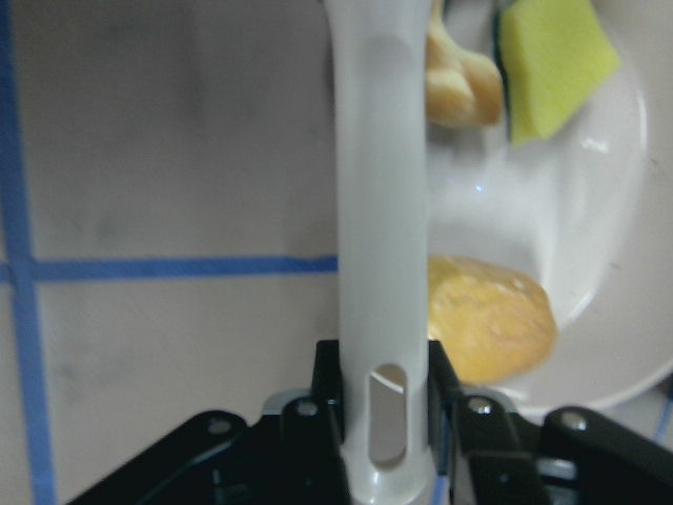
Question: How much distance separates the camera from the surface at 574,237?
Options: 17.3 cm | 31.0 cm
Answer: 31.0 cm

Question: Tell me the distance from the camera to the surface at 240,405.
Options: 28.0 cm | 5.8 cm | 2.7 cm | 12.8 cm
Answer: 28.0 cm

Question: From this vantage point, how far off is the surface at 78,409?
Options: 207.5 cm | 101.4 cm | 24.2 cm | 49.6 cm
Answer: 24.2 cm

Question: What's the as-the-crow-flies distance from the surface at 306,173 to the surface at 78,409?
Options: 16.3 cm | 11.2 cm
Answer: 16.3 cm

